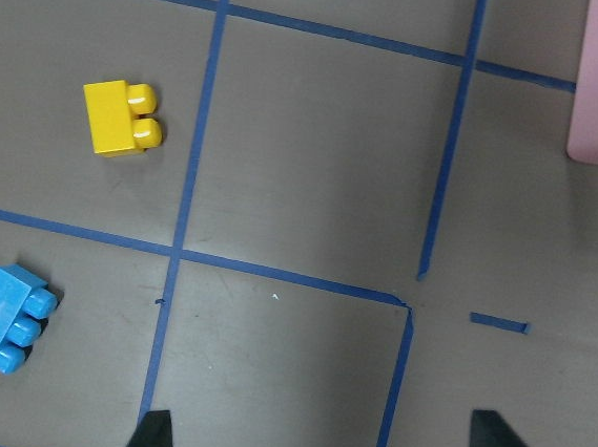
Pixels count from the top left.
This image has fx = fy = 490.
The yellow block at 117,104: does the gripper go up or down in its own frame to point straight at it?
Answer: Move the gripper up.
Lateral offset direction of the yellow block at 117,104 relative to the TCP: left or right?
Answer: Left, as far as I can tell.
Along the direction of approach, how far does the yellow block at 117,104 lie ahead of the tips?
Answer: Roughly 11.7 in.
